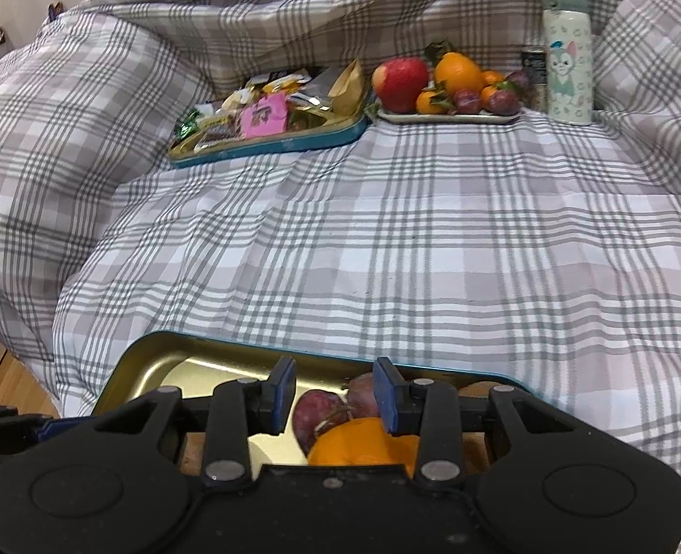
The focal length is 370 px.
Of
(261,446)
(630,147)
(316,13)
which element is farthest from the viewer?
(316,13)

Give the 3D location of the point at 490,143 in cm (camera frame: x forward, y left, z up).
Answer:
(37.9, -17.3, 15.4)

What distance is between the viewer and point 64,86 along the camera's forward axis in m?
0.390

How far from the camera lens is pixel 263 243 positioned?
1.107ft

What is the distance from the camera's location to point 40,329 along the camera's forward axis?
355mm

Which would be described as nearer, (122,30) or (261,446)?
(261,446)

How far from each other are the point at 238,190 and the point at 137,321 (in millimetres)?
199

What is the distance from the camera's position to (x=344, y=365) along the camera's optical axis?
0.761ft

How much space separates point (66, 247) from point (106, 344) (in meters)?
0.216

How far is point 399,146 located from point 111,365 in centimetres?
38.7

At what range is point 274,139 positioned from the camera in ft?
1.449

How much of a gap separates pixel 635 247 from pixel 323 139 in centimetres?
36.1

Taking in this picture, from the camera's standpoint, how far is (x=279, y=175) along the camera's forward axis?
1.355 ft

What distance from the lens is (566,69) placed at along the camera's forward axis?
13.19 inches

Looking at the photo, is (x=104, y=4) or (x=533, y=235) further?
(x=104, y=4)

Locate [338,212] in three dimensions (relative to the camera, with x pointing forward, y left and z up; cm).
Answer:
(34.7, 0.2, 6.1)

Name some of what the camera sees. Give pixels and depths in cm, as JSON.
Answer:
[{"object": "stemmed plums", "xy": [320, 416], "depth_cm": 20.2}, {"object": "orange", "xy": [360, 446], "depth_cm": 16.0}]

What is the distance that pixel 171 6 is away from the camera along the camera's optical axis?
0.437 meters
